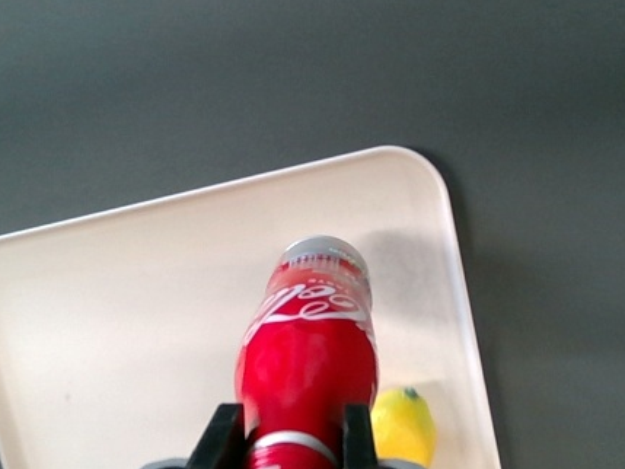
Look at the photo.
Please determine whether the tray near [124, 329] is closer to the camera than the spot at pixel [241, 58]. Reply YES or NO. NO
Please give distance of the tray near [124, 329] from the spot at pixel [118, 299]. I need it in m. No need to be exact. Approximately 0.02 m
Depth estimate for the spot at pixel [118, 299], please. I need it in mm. Approximately 395 mm
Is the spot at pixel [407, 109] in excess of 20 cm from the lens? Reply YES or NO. YES
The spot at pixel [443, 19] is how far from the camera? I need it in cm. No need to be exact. Approximately 31 cm
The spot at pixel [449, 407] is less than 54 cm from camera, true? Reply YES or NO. YES
